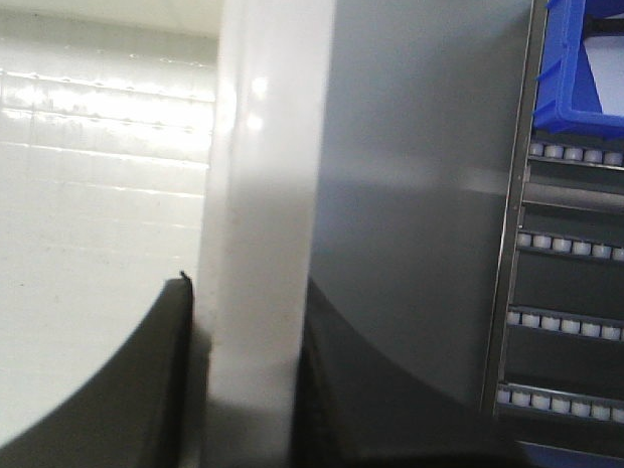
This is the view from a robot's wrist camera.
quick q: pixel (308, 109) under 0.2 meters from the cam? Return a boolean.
True
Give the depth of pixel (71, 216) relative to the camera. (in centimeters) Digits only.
27.7
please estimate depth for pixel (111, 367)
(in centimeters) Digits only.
7.6
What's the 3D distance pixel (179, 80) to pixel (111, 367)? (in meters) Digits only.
0.236
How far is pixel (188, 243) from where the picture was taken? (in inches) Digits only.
11.2
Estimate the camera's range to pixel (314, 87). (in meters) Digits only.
0.082
